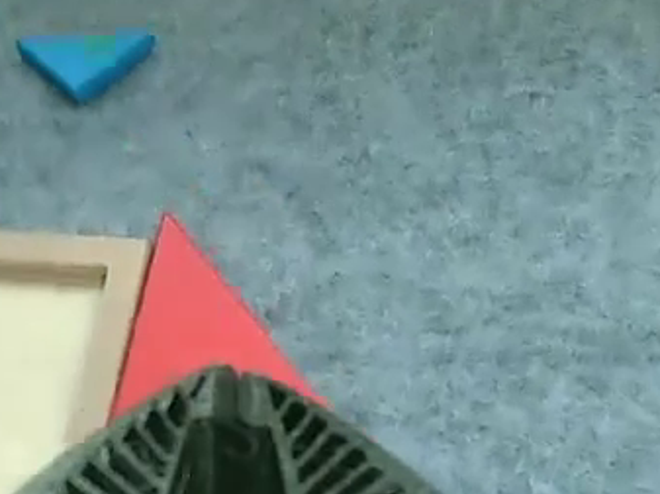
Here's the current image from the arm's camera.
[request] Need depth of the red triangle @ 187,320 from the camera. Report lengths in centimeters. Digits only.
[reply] 24.2
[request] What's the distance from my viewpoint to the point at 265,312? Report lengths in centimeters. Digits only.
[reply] 25.1
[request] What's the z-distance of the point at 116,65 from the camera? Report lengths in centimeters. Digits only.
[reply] 29.1
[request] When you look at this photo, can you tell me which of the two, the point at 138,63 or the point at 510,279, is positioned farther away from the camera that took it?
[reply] point at 138,63
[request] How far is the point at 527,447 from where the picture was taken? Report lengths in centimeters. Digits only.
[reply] 23.0
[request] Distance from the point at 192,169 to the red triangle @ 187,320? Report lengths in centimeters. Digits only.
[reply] 5.6
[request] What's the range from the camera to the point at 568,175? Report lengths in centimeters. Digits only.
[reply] 26.8
